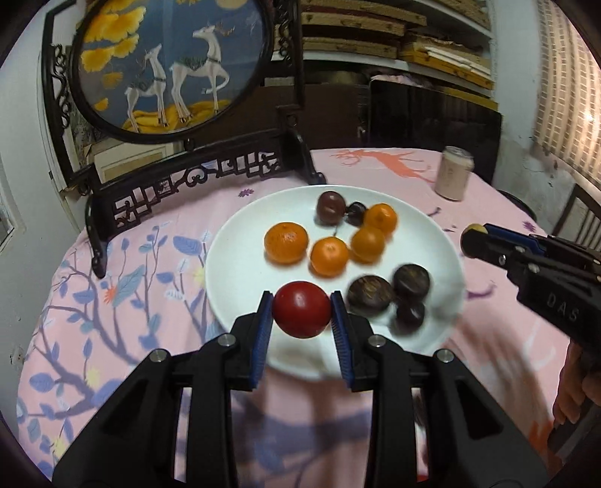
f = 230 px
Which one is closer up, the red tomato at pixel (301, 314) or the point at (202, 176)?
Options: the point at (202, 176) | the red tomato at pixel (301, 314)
the red tomato at pixel (301, 314)
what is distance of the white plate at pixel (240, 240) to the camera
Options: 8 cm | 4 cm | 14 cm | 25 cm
25 cm
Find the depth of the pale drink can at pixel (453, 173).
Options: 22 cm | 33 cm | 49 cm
33 cm
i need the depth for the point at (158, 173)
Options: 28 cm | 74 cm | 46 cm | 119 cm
28 cm
